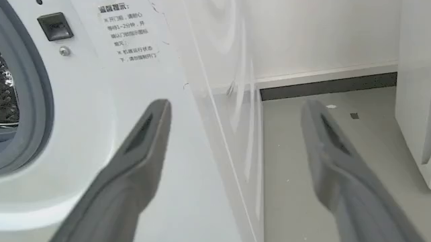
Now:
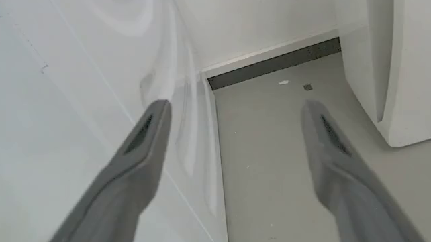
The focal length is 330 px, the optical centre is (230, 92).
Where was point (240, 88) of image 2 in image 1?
[287, 103]
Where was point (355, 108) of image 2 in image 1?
[399, 145]
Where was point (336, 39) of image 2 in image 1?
[393, 74]
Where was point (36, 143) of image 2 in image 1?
hidden
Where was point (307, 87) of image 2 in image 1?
[353, 115]
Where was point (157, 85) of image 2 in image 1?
[234, 97]
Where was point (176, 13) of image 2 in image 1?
[246, 27]
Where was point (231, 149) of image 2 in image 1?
[273, 160]
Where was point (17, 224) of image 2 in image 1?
hidden
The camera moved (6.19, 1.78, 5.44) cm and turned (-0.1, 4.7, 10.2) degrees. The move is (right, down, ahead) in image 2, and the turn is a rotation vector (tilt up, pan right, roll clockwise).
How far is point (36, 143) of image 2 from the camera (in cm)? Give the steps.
Match in image 1: hidden, so can't triangulate
Depth by eye ≈ 24.6 cm
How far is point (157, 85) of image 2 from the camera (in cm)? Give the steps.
Match in image 1: (234, 97)
Lens distortion: small
Without the rotation = (234, 97) rotated by (0.1, -4.7, -10.2) degrees = (208, 98)
Shift in x = 208 − 157 = 51 px
Pixels from centre = 208 − 230 = -22 px
Depth = (focal length × move right − pixels from centre × move ahead) ÷ shift = (330 × 6.19 − (-22) × 5.44) ÷ 51 = (2042.7 − (-119.68)) ÷ 51 = 2162.38 ÷ 51 = 42.4 cm
